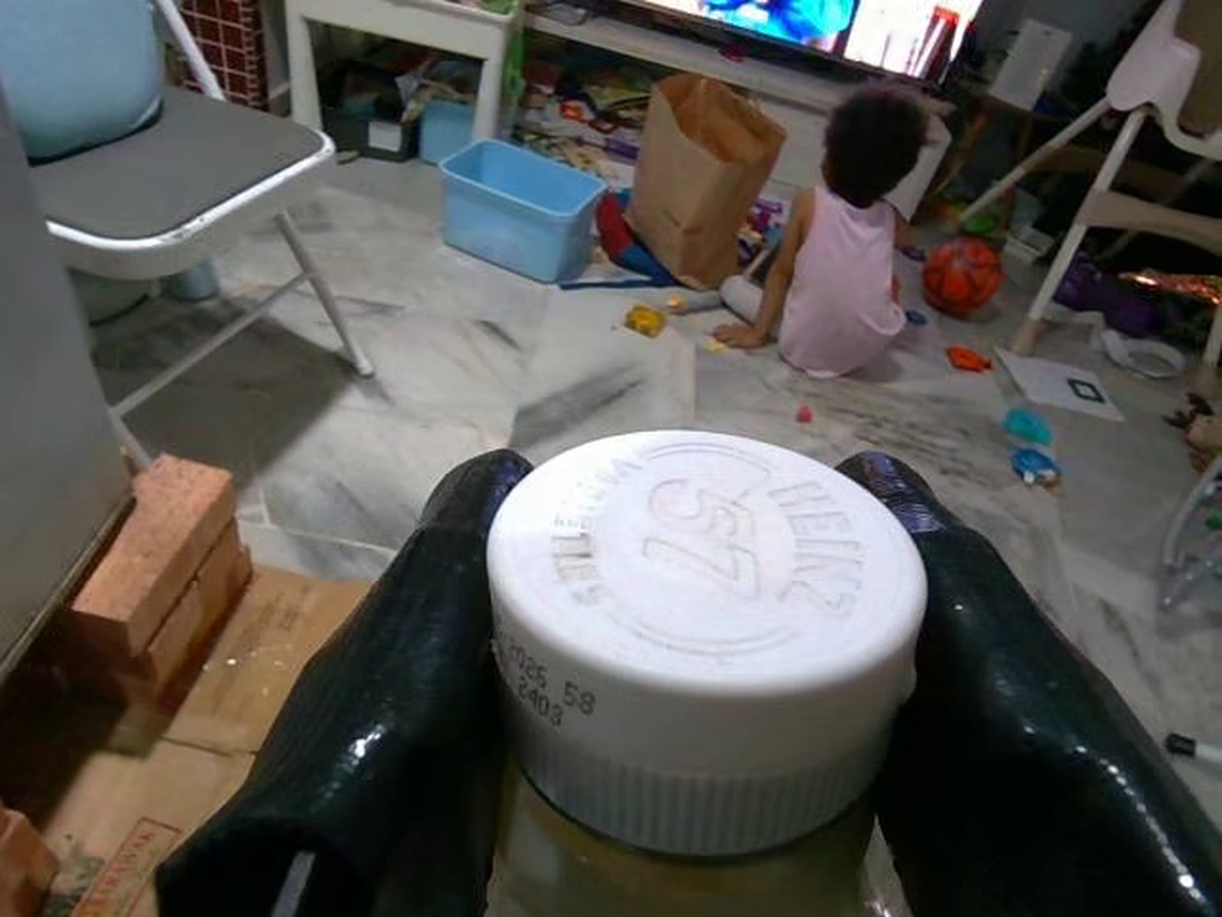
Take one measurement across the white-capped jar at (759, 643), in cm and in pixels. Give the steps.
Physical size ≈ 3.4 cm
Opposite edges: (493, 643), (915, 643)
Size in pixels = 915 - 493 = 422 px
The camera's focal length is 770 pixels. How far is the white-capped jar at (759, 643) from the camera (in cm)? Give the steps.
Depth = focal length * physical size / size in pixels = 770 * 3.4 / 422 = 6.2 cm
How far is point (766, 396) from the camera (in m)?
1.458
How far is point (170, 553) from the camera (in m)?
0.753
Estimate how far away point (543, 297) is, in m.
1.530
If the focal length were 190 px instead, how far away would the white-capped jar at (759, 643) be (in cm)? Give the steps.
Depth = focal length * physical size / size in pixels = 190 * 3.4 / 422 = 1.5 cm
